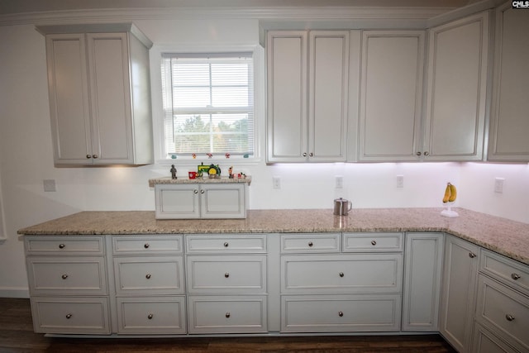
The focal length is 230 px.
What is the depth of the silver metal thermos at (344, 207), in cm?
223.4
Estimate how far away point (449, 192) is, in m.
2.170
